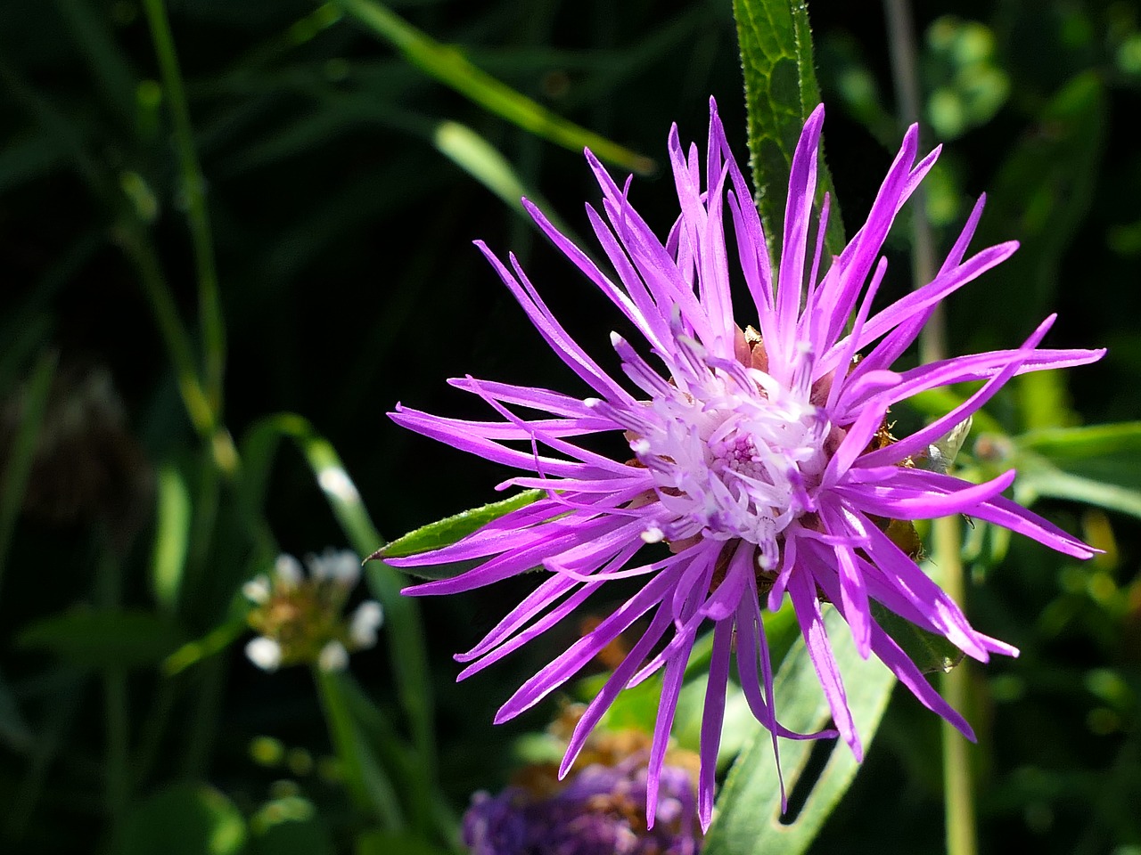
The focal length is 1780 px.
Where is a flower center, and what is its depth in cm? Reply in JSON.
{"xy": [732, 455], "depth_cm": 12.0}
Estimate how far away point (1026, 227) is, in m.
0.175
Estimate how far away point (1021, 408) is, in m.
0.170
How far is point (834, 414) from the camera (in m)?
0.116
